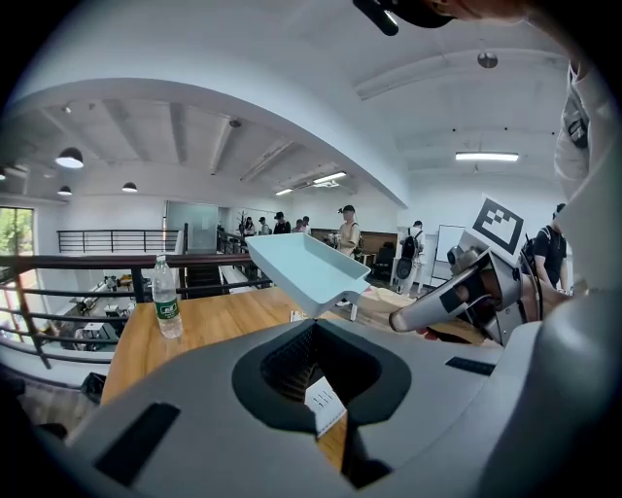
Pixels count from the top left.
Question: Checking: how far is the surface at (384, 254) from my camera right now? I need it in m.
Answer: 4.12 m.

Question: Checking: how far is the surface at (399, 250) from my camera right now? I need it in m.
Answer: 3.77 m.

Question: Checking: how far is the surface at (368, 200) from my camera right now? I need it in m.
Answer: 4.50 m.

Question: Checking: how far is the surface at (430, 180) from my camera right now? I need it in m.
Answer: 3.06 m.

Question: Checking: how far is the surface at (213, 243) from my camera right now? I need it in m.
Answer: 5.56 m.

